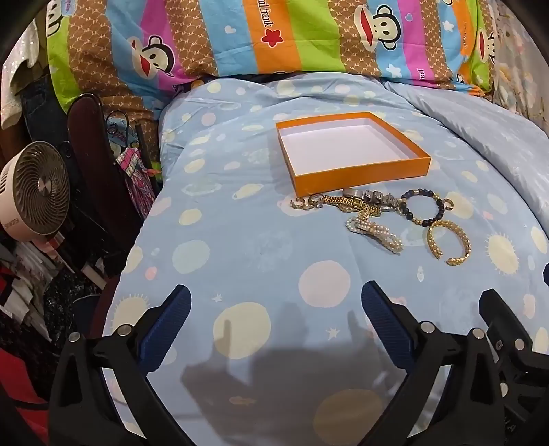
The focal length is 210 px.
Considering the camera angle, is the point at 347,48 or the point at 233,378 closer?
the point at 233,378

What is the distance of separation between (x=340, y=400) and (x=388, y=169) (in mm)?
262

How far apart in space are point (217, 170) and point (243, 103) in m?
0.36

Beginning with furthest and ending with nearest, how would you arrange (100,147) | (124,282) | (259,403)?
(100,147), (124,282), (259,403)

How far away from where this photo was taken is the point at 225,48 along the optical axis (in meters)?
0.48

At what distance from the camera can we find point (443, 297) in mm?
141

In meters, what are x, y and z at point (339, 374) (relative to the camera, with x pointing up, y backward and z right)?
(-0.114, -0.124, 0.049)

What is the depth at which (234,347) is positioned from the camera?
0.15 metres

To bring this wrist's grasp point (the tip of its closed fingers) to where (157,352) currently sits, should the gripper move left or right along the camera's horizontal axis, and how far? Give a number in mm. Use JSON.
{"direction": "left", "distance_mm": 48}

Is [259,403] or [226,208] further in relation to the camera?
[226,208]

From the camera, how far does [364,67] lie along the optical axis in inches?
20.90

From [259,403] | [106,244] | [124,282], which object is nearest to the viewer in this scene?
[259,403]

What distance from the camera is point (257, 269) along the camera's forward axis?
205 mm

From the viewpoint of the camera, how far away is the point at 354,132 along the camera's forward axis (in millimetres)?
373

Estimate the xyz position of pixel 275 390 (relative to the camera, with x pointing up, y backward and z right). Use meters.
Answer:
(-0.127, -0.124, 0.001)

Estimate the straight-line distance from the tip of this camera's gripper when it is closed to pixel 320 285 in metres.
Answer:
0.07

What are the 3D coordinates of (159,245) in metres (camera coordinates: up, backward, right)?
(-0.030, -0.253, -0.154)

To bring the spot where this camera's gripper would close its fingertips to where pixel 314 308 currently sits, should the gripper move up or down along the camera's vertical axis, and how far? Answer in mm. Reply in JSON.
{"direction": "down", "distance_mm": 37}

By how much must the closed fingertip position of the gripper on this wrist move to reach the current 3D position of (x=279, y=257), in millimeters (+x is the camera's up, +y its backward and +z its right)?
(0, -80, 5)

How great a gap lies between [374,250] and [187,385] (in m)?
0.22

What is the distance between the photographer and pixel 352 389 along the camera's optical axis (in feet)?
0.37

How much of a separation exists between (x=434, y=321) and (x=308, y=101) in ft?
1.85

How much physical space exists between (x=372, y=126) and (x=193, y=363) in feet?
1.60

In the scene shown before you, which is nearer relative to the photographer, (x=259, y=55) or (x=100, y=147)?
(x=100, y=147)

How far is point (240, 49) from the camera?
0.48m

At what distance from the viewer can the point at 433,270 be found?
0.16m
